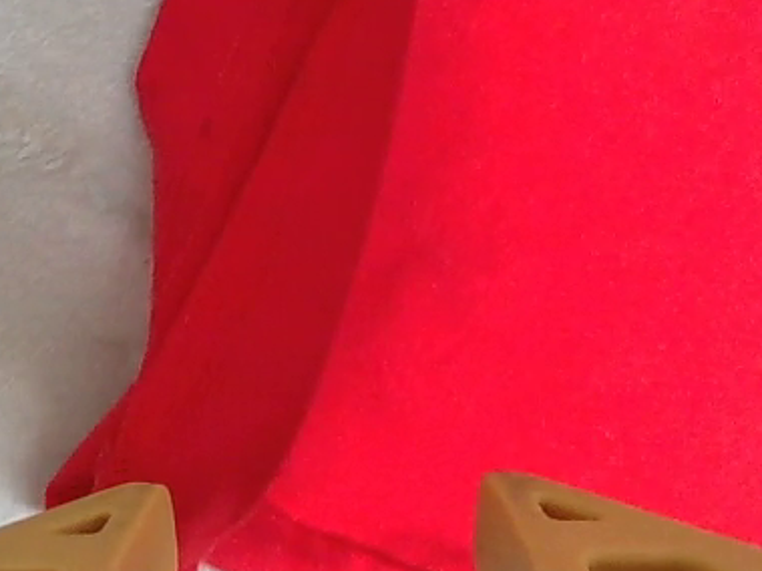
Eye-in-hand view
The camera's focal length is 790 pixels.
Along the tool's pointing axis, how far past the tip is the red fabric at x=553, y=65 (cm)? around 7.6cm
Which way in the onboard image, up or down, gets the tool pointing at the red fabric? up
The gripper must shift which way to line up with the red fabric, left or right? right
